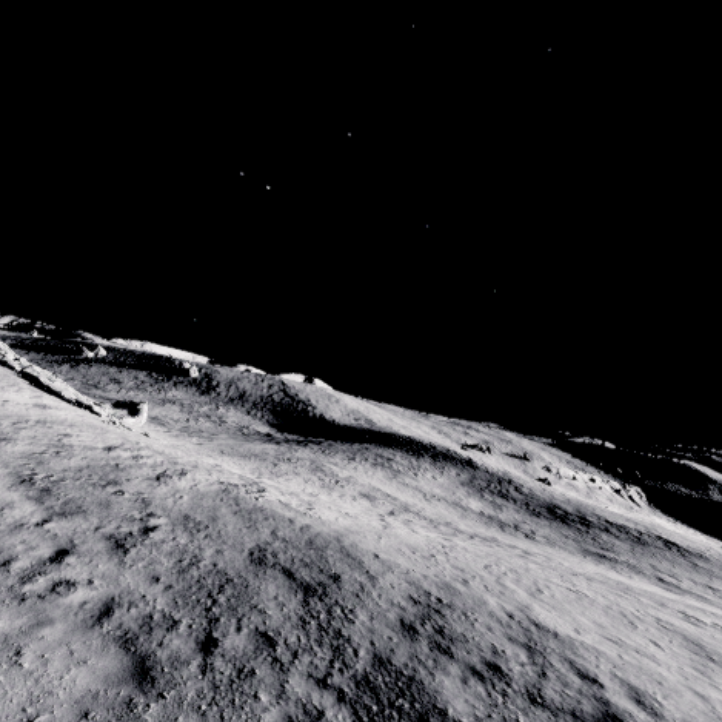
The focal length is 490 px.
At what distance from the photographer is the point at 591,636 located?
12.1 m

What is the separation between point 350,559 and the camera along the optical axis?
13.5 m

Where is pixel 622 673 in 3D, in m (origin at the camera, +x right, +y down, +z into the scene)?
(5.76, 6.89, 10.32)

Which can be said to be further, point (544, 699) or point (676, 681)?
point (676, 681)

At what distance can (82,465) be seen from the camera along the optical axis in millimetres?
15632

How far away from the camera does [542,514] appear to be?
197 feet

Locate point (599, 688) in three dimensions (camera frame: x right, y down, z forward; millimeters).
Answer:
(4828, 6637, 9523)

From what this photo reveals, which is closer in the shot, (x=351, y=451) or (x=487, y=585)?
(x=487, y=585)

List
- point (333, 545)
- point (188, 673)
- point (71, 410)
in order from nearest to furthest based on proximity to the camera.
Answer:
point (188, 673), point (333, 545), point (71, 410)

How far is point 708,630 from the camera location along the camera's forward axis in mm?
16258

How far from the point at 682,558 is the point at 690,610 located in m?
37.7

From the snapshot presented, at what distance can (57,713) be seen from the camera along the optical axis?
6.64m

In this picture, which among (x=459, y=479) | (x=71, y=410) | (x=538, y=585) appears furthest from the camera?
(x=459, y=479)

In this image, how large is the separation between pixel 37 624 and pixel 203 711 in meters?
3.14

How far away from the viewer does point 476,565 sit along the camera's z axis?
16823 millimetres

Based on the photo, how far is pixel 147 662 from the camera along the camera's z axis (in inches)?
311

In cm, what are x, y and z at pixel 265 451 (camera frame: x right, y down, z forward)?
(-943, 950, 5117)

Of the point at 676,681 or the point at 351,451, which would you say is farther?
the point at 351,451

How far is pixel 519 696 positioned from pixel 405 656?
2.16 metres

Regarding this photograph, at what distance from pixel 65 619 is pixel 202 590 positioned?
245 cm

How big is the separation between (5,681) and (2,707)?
47 centimetres

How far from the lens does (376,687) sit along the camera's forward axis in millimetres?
8331

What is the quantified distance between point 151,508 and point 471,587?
9.02 m
